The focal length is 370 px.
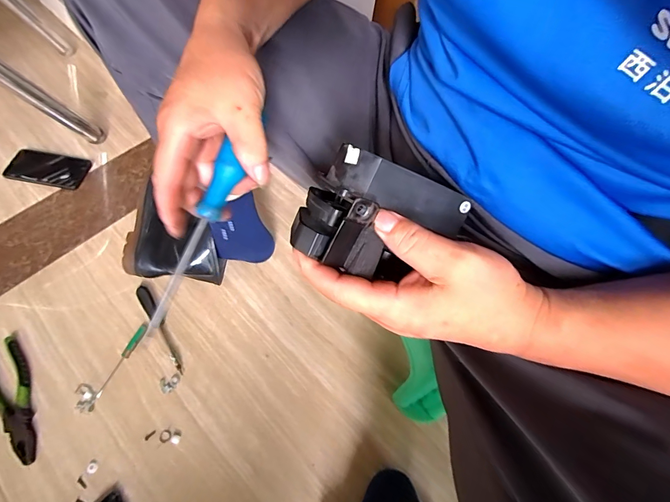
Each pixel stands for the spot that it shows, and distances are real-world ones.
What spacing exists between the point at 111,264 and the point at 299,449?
0.472 metres

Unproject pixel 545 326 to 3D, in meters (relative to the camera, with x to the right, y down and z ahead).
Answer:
(0.121, 0.043, 0.222)

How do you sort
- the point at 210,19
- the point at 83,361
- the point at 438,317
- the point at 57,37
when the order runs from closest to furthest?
the point at 438,317
the point at 210,19
the point at 83,361
the point at 57,37

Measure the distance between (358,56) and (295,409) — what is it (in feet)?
1.636

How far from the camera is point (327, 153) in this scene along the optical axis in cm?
36.7

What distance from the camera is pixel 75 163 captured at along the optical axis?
1111 millimetres

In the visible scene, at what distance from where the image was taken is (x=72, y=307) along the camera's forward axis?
0.619m

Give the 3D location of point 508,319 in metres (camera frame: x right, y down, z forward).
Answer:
(0.099, 0.039, 0.220)

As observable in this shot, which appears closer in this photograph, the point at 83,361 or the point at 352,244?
the point at 352,244

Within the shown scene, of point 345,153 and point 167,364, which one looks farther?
point 167,364

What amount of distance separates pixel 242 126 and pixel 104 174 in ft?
2.213

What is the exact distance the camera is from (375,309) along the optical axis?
0.742ft

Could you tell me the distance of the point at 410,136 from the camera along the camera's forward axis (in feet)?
0.994

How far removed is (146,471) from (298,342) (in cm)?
28.1

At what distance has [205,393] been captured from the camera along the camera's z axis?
57.2 cm

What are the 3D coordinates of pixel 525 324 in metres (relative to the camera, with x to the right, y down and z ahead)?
(0.109, 0.042, 0.221)

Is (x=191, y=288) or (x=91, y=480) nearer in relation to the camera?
(x=91, y=480)

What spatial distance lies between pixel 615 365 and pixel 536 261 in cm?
7.6

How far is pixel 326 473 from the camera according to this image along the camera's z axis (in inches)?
21.39

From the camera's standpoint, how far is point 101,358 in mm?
582

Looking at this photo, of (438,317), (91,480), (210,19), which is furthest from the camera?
(91,480)

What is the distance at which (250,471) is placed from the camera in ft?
1.755

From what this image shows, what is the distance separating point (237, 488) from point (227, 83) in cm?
53.6
